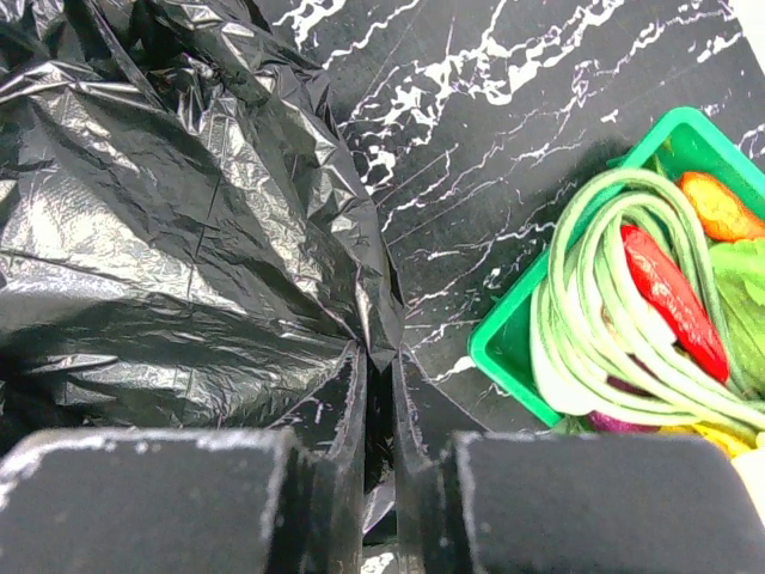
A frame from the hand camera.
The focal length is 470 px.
> Please find the distance between the bag at (179, 239) and the gripper's fingertips. (in m) A rough figure will do. Format: JSON
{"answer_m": 0.07}
